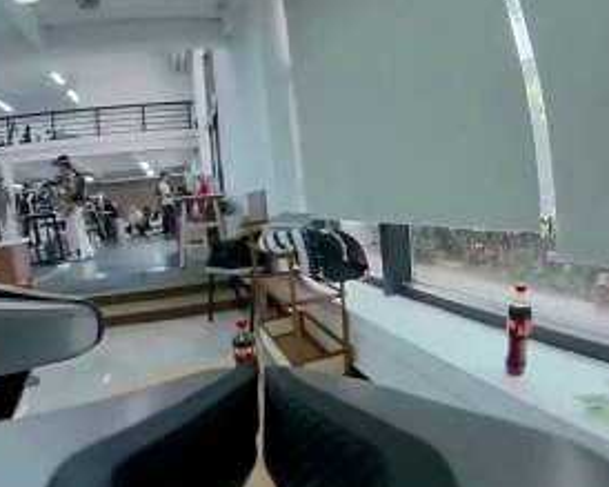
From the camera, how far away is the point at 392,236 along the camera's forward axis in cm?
166.1

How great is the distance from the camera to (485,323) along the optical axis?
121.1cm

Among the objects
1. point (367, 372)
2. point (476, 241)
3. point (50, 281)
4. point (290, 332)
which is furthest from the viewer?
point (50, 281)

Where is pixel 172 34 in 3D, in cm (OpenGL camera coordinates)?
(-136.8, 220.0, -295.8)

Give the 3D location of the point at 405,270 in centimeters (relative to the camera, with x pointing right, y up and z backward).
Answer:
(51.3, -14.0, -170.8)

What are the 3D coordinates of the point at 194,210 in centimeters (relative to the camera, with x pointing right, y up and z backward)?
(-132.8, 38.9, -391.4)

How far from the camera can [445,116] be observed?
113.6 centimetres

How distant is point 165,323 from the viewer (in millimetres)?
2754

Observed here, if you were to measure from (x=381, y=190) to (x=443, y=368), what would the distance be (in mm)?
863

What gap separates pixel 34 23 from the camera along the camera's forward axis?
85.64 inches

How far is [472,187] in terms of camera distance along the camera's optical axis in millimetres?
1090

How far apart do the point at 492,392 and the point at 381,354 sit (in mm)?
569

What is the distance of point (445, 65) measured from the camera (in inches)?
42.22

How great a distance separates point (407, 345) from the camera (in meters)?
1.19

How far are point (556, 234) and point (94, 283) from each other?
356.5 cm

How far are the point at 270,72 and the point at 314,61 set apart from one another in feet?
1.79

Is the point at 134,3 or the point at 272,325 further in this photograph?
the point at 134,3

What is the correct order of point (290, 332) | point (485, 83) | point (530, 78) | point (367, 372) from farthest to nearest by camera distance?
1. point (290, 332)
2. point (367, 372)
3. point (485, 83)
4. point (530, 78)

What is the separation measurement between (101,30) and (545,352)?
13.754 ft

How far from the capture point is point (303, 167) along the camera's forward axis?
2471mm

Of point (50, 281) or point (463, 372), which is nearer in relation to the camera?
point (463, 372)

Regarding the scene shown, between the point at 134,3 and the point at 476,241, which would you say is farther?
the point at 134,3

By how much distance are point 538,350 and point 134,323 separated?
2.83m
